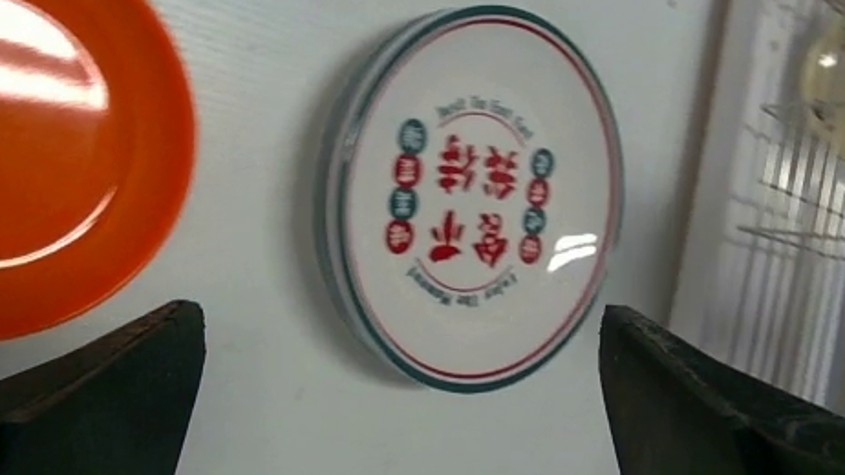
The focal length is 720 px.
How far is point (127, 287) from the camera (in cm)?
30.0
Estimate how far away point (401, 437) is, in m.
0.404
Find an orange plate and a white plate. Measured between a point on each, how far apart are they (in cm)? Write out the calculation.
Orange plate: pixel (24, 132), depth ≈ 26.1 cm
White plate: pixel (467, 263), depth ≈ 38.7 cm
Gap across the image ≈ 17.8 cm
Depth gap = 38.7 - 26.1 = 12.6 cm
Distance = √(gap across the image² + depth gap²) = √(17.8² + 12.6²) = 21.8 cm
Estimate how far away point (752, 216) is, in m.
0.597
